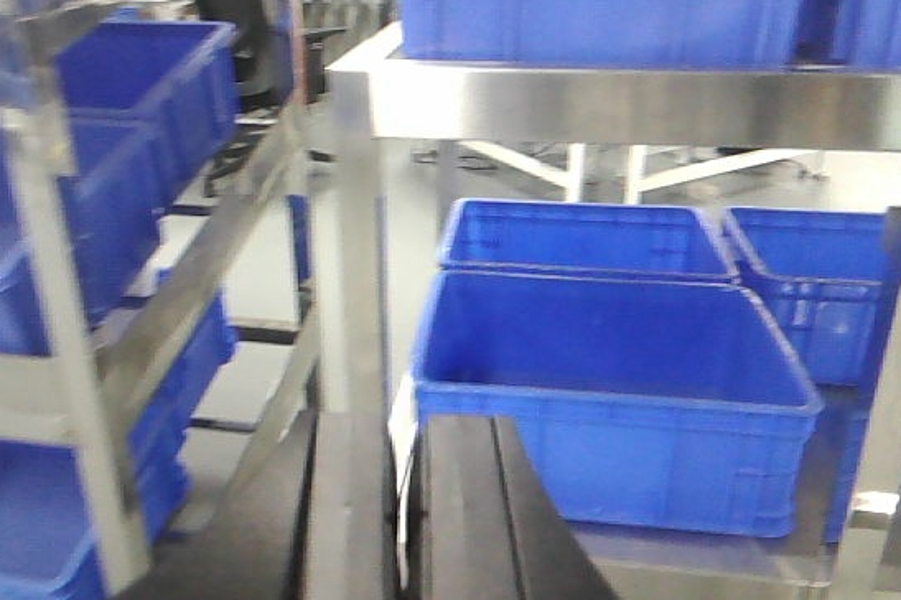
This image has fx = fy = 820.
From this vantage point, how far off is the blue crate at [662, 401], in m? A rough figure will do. 0.83 m.
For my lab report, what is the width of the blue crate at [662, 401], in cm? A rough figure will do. 40 cm.
